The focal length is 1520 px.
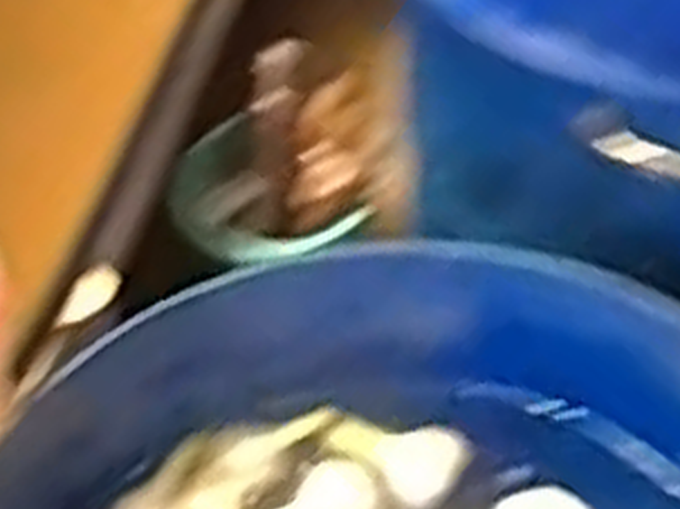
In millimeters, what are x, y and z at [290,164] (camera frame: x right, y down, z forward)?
(-52, -93, 1580)

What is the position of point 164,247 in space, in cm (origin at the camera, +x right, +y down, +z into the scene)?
(-18.8, -0.7, 162.8)

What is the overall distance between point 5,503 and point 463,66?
59.6 centimetres

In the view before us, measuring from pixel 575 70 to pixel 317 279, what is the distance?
0.805ft

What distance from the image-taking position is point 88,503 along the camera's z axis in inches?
45.92

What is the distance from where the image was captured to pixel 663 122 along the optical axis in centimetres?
110.7

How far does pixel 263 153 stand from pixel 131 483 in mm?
504

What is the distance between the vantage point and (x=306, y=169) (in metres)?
1.57

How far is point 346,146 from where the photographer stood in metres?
1.57

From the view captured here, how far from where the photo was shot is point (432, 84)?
1440mm

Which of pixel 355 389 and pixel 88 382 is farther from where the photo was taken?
pixel 355 389

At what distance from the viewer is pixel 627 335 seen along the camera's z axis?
44.21 inches

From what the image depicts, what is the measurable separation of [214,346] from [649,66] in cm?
38.0

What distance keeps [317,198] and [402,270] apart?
1.343 feet

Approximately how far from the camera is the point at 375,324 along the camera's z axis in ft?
3.89

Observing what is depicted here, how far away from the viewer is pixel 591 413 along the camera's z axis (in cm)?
116.6

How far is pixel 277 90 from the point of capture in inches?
62.39

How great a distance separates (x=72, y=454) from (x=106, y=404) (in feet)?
0.16

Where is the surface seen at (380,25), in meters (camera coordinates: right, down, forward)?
(0.042, -0.238, 1.583)
